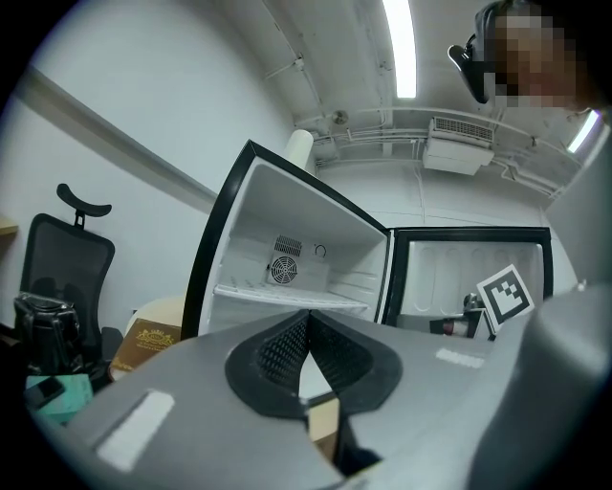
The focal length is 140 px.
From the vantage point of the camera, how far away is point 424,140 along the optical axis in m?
1.384

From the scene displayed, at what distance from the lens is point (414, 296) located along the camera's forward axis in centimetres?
27.2

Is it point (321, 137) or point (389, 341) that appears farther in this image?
point (321, 137)

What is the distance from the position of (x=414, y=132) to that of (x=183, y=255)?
2876 millimetres

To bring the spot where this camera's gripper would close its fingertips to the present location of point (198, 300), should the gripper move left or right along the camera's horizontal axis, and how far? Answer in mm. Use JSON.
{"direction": "left", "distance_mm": 138}

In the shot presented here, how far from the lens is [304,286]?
45.7 cm

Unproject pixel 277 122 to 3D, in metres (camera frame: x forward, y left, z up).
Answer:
(1.427, 0.356, 1.436)

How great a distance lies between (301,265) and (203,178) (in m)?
1.068

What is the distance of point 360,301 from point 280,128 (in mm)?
1974

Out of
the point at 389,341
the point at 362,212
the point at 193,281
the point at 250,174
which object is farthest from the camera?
the point at 362,212

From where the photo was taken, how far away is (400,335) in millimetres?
61

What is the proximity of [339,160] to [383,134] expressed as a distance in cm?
82.7

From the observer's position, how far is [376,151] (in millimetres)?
1947

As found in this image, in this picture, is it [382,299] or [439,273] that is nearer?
[439,273]

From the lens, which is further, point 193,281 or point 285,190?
point 285,190

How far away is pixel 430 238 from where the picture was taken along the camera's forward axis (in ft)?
0.928

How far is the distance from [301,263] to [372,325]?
38.4cm

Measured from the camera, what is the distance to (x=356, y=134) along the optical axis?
1.687m

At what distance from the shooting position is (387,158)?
194.4cm

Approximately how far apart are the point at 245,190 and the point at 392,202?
6.916 ft

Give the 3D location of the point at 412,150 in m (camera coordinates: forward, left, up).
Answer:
(1.647, -1.558, 1.344)

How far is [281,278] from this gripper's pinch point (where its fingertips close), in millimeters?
316

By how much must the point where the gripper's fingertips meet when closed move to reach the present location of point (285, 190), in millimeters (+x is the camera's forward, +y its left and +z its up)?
(141, 48, 145)

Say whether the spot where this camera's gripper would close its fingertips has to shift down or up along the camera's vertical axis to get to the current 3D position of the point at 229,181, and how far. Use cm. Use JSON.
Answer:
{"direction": "up", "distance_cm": 13.2}

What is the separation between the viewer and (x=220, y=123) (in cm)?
89.9

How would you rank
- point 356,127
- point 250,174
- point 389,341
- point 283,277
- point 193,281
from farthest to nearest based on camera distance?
point 356,127 > point 283,277 > point 250,174 > point 193,281 > point 389,341

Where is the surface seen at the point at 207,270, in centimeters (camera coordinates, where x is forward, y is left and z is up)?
(15.0, 11.9, -3.5)
